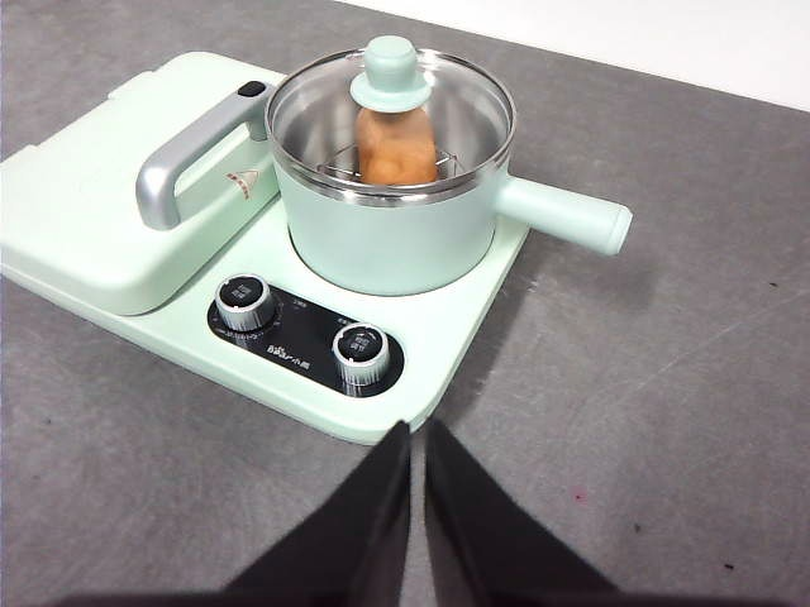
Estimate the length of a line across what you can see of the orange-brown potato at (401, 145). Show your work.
True size ~ 4.9 cm
Opposite edges: (358, 147), (434, 145)
Apparent size = sqrt((434 - 358)**2 + (147 - 145)**2) = 76 px
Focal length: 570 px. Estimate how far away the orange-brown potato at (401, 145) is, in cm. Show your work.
Distance from the camera = focal length * true size / apparent size = 570 * 4.9 / 76 = 36.8 cm
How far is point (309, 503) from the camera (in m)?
0.349
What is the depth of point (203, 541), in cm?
33.4
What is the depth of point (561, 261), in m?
0.486
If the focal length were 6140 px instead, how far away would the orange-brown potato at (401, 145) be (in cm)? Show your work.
Distance from the camera = focal length * true size / apparent size = 6140 * 4.9 / 76 = 395.9 cm
